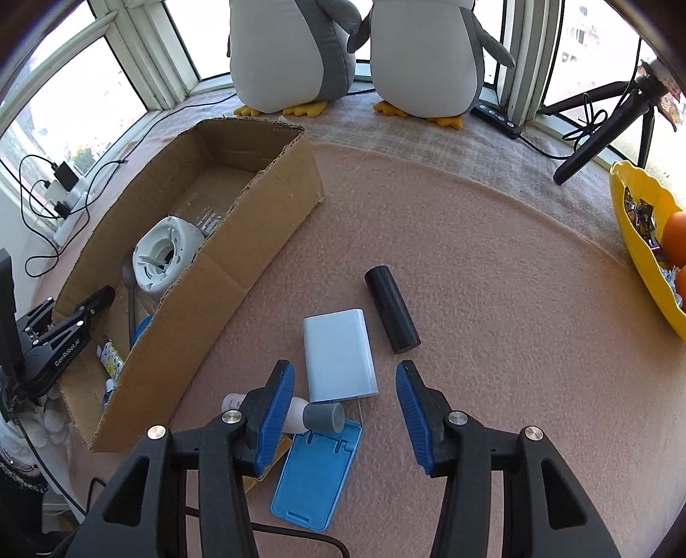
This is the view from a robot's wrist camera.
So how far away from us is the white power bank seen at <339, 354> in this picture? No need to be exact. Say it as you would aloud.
Thirteen centimetres
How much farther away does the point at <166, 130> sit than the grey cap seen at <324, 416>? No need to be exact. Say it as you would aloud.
Twenty-four centimetres
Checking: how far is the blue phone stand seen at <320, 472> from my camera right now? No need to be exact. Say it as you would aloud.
Thirteen centimetres
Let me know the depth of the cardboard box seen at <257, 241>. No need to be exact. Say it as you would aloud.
Sixteen centimetres
